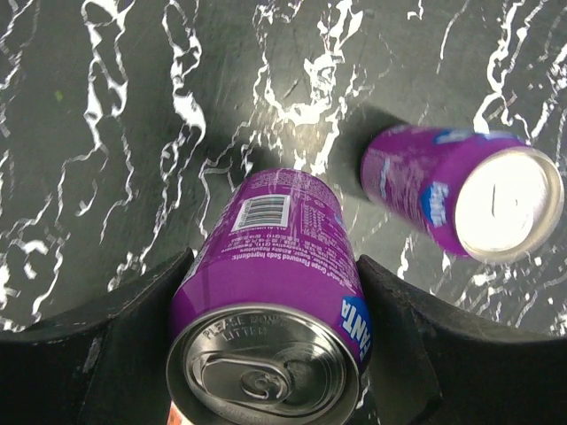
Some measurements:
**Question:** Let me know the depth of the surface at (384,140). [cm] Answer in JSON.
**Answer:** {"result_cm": 23.3}

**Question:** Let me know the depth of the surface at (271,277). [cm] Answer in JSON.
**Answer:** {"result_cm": 9.3}

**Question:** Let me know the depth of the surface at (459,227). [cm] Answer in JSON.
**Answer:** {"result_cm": 15.9}

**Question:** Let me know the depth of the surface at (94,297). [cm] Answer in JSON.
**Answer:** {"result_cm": 26.7}

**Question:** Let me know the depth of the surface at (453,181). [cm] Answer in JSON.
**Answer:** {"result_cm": 15.9}

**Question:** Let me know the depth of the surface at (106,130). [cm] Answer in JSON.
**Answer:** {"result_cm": 23.3}

